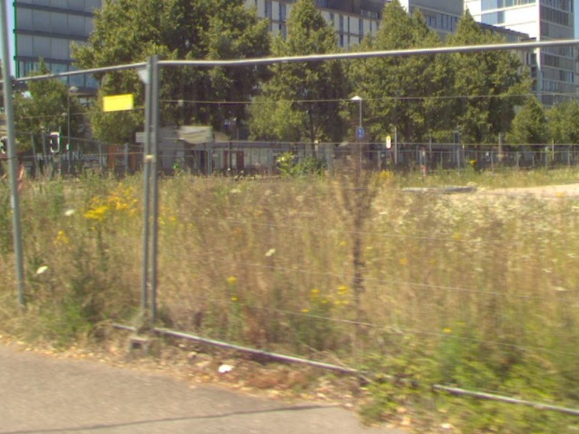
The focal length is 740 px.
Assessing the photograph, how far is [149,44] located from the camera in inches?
1359

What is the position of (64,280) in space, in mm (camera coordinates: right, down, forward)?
(-1747, 467, 5859)

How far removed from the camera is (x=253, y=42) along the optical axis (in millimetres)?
36797

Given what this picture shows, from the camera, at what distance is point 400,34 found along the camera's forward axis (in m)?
52.7

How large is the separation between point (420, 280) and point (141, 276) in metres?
2.15

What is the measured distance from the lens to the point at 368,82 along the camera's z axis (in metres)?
51.2

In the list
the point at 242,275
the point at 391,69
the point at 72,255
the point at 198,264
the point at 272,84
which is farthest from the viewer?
the point at 391,69

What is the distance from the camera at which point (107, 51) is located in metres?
35.5

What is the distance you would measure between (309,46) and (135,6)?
43.1ft

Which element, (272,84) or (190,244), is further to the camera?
(272,84)

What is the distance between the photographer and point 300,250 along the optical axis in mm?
6078

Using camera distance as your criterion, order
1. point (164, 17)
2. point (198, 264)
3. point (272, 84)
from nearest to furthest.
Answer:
point (198, 264), point (164, 17), point (272, 84)

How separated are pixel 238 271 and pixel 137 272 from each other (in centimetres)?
121

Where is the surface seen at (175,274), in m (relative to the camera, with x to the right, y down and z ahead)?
(-0.79, 0.39, 5.25)

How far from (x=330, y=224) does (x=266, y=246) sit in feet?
2.42

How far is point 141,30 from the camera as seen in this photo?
126 feet

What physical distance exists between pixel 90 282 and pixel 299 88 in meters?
41.1

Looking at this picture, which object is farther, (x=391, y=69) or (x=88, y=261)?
(x=391, y=69)

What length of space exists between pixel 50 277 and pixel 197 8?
32260mm

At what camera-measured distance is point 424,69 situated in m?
50.8

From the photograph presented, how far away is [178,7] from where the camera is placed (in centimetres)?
3689

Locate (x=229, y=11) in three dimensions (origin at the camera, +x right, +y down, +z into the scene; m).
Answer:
(-3.00, -9.95, 36.83)

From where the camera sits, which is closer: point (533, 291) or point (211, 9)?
point (533, 291)
